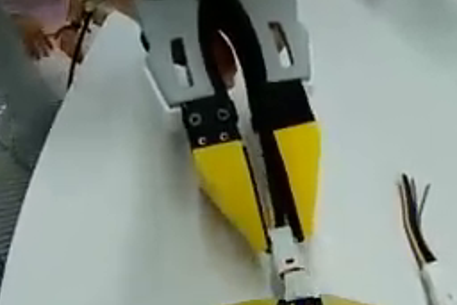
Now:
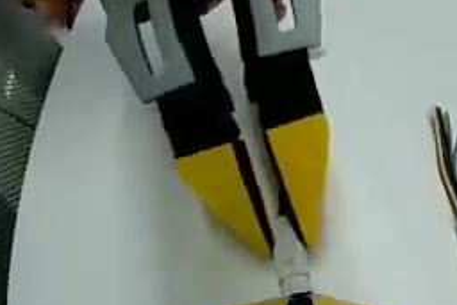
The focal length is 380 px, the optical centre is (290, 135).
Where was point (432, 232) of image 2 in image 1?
[398, 275]
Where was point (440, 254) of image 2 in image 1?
[405, 297]
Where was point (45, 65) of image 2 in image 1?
[43, 110]
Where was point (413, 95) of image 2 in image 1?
[382, 162]
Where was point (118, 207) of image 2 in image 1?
[107, 244]
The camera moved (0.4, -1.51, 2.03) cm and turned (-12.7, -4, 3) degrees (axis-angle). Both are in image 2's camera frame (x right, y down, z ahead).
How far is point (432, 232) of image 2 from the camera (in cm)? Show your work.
In image 1: (398, 275)
Lens distortion: too large to triangulate
Estimated depth ≈ 15.6 cm
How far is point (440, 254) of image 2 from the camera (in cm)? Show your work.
In image 1: (405, 297)
Lens distortion: too large to triangulate
Estimated depth ≈ 15.0 cm
